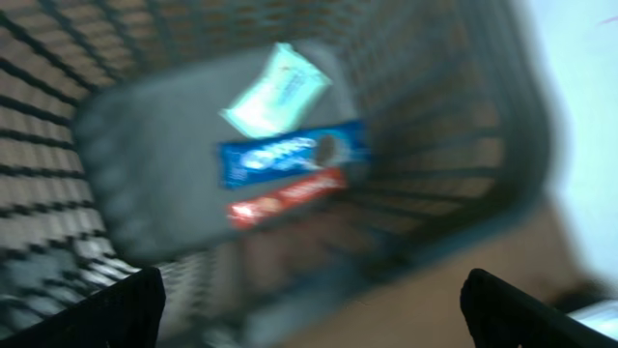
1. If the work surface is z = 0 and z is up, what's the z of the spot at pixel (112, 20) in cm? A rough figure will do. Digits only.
12
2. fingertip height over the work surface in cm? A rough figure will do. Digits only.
34
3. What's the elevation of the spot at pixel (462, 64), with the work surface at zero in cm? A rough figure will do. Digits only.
20
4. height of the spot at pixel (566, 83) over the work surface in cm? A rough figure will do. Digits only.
7
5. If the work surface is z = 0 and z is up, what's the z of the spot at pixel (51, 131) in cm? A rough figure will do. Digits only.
5
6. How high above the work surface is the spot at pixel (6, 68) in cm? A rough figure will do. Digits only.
10
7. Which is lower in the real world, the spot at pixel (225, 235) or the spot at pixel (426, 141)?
spot at pixel (225, 235)
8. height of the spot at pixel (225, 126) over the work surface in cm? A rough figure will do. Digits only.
0
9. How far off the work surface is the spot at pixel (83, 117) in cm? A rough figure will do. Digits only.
0
